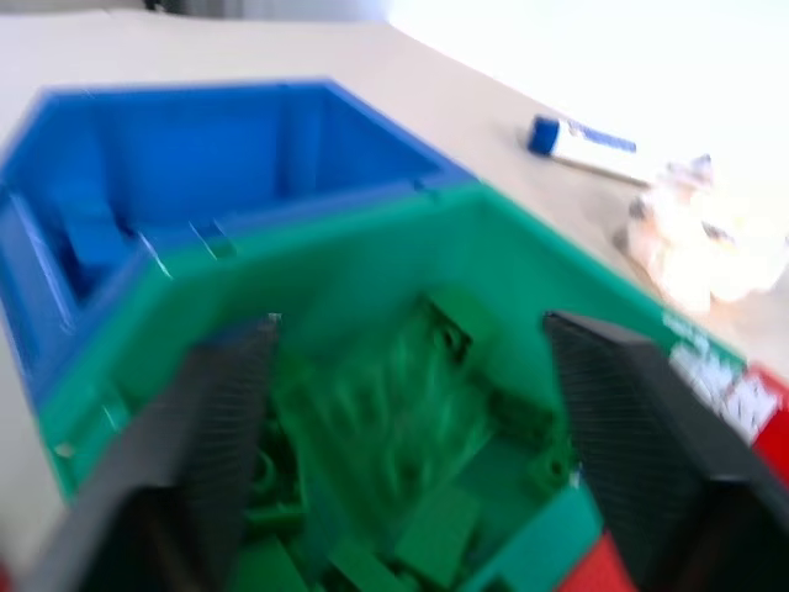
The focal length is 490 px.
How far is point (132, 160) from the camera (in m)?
0.235
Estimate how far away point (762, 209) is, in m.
0.325
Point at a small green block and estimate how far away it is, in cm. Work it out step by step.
Position in the image: (432, 549)
Opposite edges: (412, 520), (466, 547)
Apparent size = √((466 - 412)² + (547 - 520)²) = 60 px
Physical size ≈ 1.9 cm
Depth = focal length × physical size / apparent size = 490 × 1.9 / 60 = 15.5 cm
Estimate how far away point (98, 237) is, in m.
0.213
